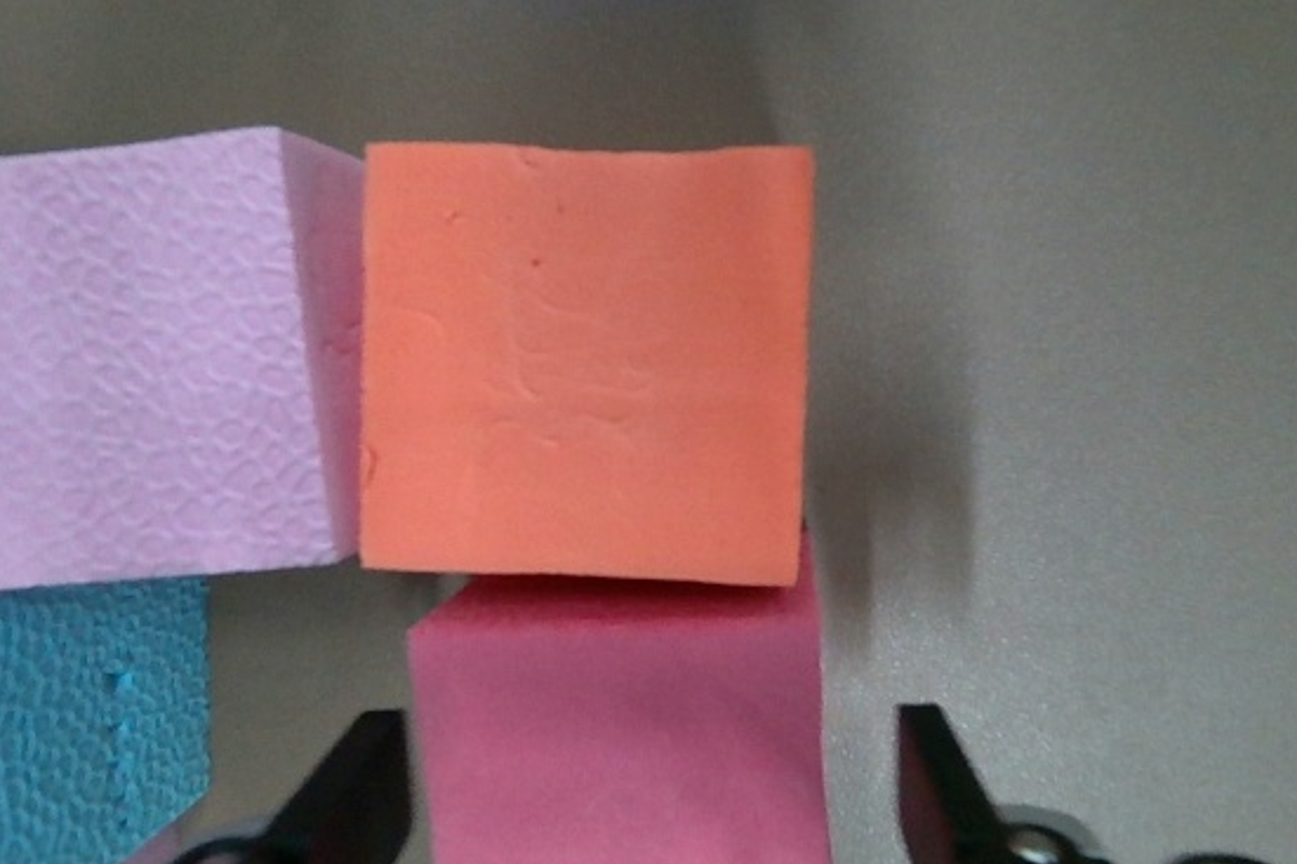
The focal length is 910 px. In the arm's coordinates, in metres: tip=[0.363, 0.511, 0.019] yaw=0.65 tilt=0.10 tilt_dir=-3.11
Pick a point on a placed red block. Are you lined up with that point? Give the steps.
Placed red block: pixel (615, 768)
Where the gripper would land: (654, 726)
Offset right in the image ~ 0.001 m
Offset up in the image ~ 0.012 m (as if seen from straight overhead; perspective puts the point's pixel below the landing spot)
Image right, in the arm's axes = (cos(yaw), sin(yaw)) = (cos(0.65), sin(0.65)) = (0.796, 0.605)
Image up, in the arm's axes = (-sin(yaw), cos(yaw)) = (-0.605, 0.796)
Move = offset right * image right + offset up * image up = 0.001 * (0.796, 0.605) + 0.012 * (-0.605, 0.796) = (-0.006, 0.010) m
Target = tip + move = (0.363, 0.511) + (-0.006, 0.010) = (0.357, 0.521) m
Length of the move = sqrt((-0.006)**2 + 0.010**2) = 0.012 m
Lined up (within 0.02 m)? 0.012 < 0.02, so yes
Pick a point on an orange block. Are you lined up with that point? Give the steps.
Orange block: pixel (580, 356)
Where the gripper would land: (654, 726)
Offset right in the image ~ -0.003 m
Offset up in the image ~ 0.067 m
Image right, in the arm's axes = (cos(yaw), sin(yaw)) = (cos(0.65), sin(0.65)) = (0.796, 0.605)
Image up, in the arm's axes = (-sin(yaw), cos(yaw)) = (-0.605, 0.796)
Move = offset right * image right + offset up * image up = -0.003 * (0.796, 0.605) + 0.067 * (-0.605, 0.796) = (-0.043, 0.052) m
Target = tip + move = (0.363, 0.511) + (-0.043, 0.052) = (0.320, 0.563) m
Length of the move = sqrt((-0.043)**2 + 0.052**2) = 0.067 m
Lined up (within 0.02 m)? 0.067 >= 0.02, so no
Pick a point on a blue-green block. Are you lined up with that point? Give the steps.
Blue-green block: pixel (74, 709)
Where the gripper would land: (654, 726)
Offset right in the image ~ -0.097 m
Offset up in the image ~ 0.007 m
Image right, in the arm's axes = (cos(yaw), sin(yaw)) = (cos(0.65), sin(0.65)) = (0.796, 0.605)
Image up, in the arm's axes = (-sin(yaw), cos(yaw)) = (-0.605, 0.796)
Move = offset right * image right + offset up * image up = -0.097 * (0.796, 0.605) + 0.007 * (-0.605, 0.796) = (-0.081, -0.053) m
Target = tip + move = (0.363, 0.511) + (-0.081, -0.053) = (0.282, 0.458) m
Length of the move = sqrt((-0.081)**2 + (-0.053)**2) = 0.097 m
Lined up (within 0.02 m)? 0.097 >= 0.02, so no
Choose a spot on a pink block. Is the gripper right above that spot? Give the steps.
Pink block: pixel (132, 368)
Where the gripper would land: (654, 726)
Offset right in the image ~ -0.064 m
Offset up in the image ~ 0.066 m
Image right, in the arm's axes = (cos(yaw), sin(yaw)) = (cos(0.65), sin(0.65)) = (0.796, 0.605)
Image up, in the arm's axes = (-sin(yaw), cos(yaw)) = (-0.605, 0.796)
Move = offset right * image right + offset up * image up = -0.064 * (0.796, 0.605) + 0.066 * (-0.605, 0.796) = (-0.091, 0.014) m
Target = tip + move = (0.363, 0.511) + (-0.091, 0.014) = (0.272, 0.525) m
Length of the move = sqrt((-0.091)**2 + 0.014**2) = 0.092 m
Lined up (within 0.02 m)? 0.092 >= 0.02, so no
